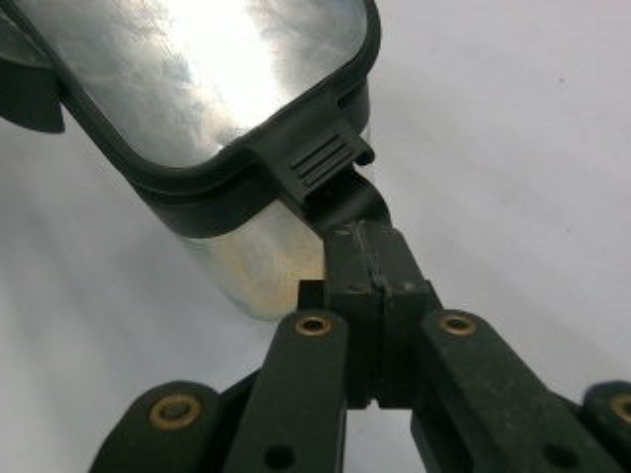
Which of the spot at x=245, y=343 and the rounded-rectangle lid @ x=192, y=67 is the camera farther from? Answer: I think the spot at x=245, y=343.
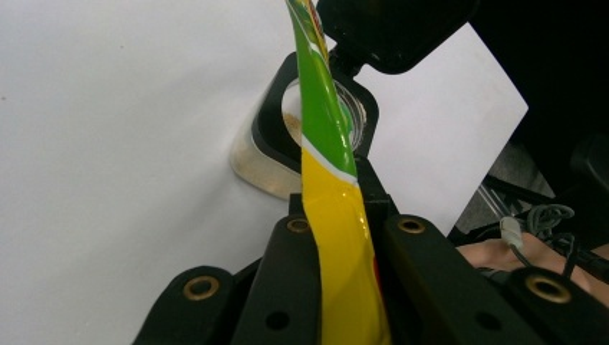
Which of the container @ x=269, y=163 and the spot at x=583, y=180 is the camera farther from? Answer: I think the spot at x=583, y=180.
